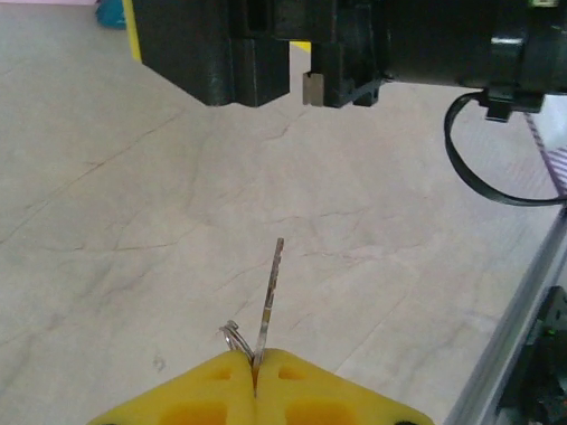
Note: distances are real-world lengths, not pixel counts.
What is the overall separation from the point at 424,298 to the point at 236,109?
0.668 feet

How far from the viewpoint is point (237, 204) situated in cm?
24.3

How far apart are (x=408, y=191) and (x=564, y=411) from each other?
0.253 m

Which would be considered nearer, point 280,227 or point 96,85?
point 96,85

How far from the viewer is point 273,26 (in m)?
0.114

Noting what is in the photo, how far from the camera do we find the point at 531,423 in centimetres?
38.5

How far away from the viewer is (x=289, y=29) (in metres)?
0.112

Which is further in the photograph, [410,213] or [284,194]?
[410,213]

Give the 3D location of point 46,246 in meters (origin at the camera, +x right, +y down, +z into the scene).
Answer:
(-0.096, 0.014, 0.172)

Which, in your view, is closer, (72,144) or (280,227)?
(72,144)

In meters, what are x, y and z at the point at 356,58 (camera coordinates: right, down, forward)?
(0.020, -0.042, 0.121)

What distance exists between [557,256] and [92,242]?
0.560 m

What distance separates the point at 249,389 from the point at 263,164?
0.653ft

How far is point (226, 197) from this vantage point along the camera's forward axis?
23.9cm

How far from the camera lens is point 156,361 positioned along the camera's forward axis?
0.628 ft

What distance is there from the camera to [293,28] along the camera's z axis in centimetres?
11.1

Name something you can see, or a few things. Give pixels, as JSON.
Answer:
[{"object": "key", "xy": [270, 296]}, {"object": "ring", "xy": [230, 332]}]

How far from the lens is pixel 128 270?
0.192 metres
